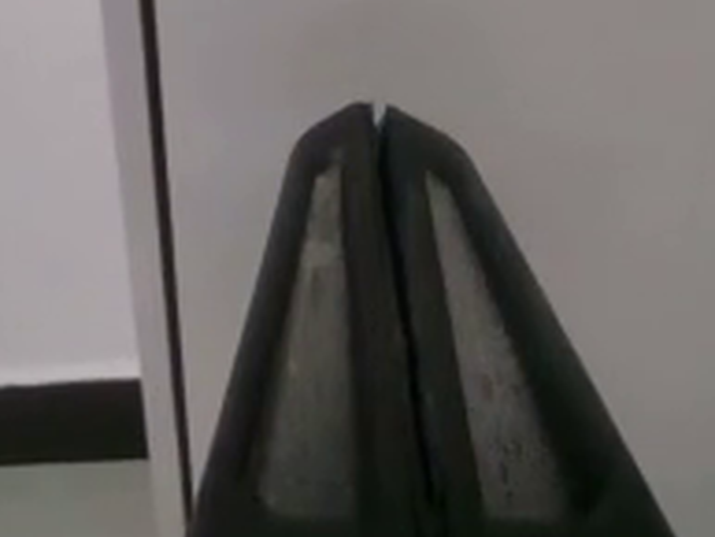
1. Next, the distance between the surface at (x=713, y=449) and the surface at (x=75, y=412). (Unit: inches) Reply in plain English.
The direct distance between the surface at (x=713, y=449) and the surface at (x=75, y=412) works out to 16.2 in.
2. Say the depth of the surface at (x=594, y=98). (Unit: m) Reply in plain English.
The surface at (x=594, y=98) is at a depth of 0.287 m.
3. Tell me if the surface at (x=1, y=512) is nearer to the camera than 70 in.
Yes.
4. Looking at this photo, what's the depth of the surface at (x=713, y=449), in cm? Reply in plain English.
The surface at (x=713, y=449) has a depth from the camera of 39.2 cm.
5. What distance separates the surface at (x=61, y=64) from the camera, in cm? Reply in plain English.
From where the picture was taken, the surface at (x=61, y=64) is about 55.9 cm away.
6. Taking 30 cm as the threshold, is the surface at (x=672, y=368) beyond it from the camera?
Yes.
